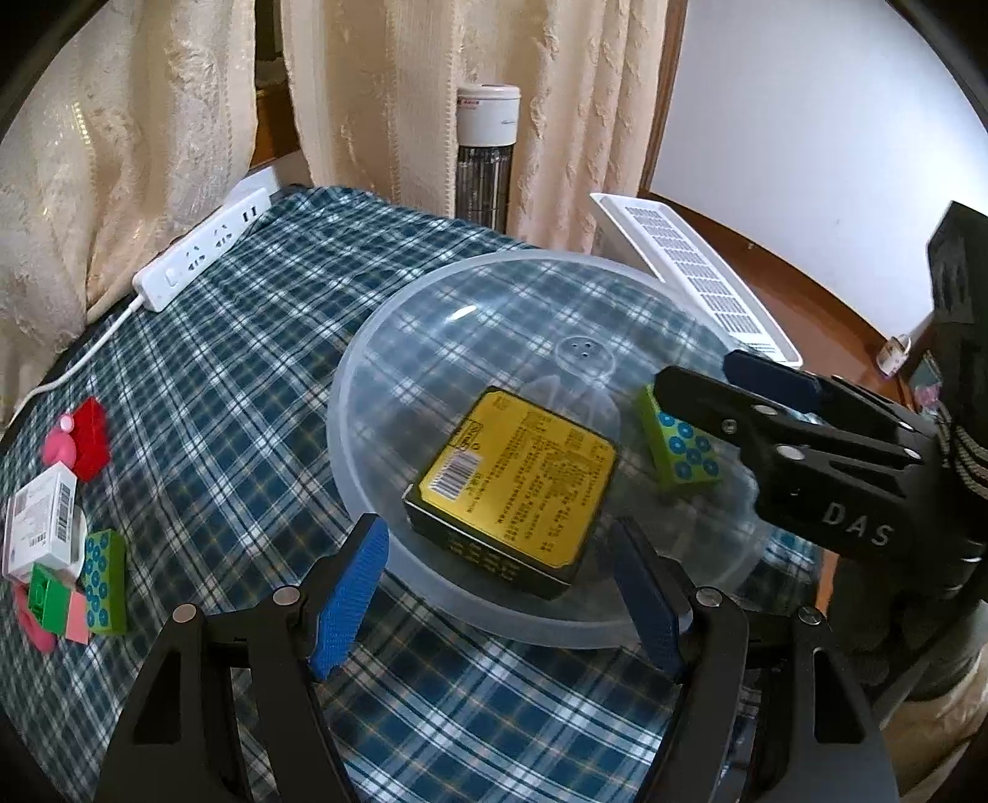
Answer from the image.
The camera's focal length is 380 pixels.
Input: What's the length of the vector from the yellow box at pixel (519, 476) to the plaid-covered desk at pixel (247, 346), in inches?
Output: Roughly 8.3 in.
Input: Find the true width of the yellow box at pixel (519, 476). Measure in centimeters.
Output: Roughly 6.2 cm.
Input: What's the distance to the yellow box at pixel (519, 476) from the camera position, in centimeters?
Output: Roughly 13.7 cm.
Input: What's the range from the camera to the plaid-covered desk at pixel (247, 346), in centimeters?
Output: Roughly 22.1 cm.
